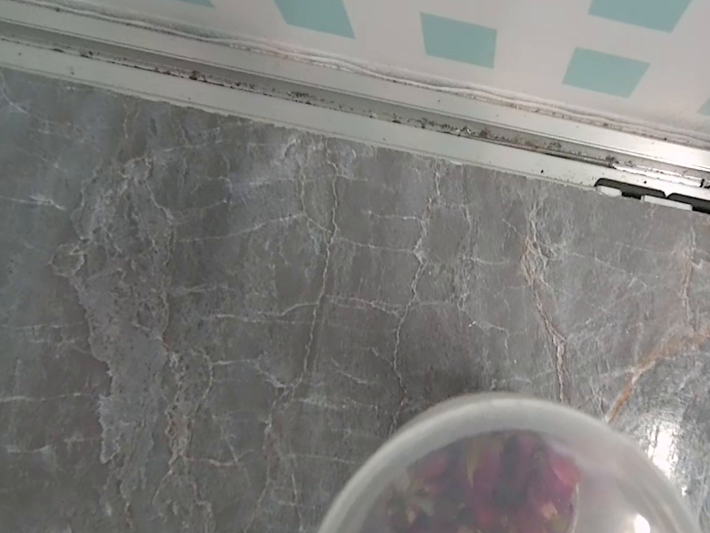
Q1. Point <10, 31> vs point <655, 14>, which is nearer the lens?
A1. Point <655, 14>

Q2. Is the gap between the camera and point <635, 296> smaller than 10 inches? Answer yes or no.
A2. Yes

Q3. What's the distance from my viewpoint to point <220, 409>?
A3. Around 7.9 inches

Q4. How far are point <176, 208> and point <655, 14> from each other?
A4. Around 6.9 inches

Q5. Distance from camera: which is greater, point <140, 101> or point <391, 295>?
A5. Point <140, 101>

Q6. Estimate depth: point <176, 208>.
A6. Around 8.5 inches

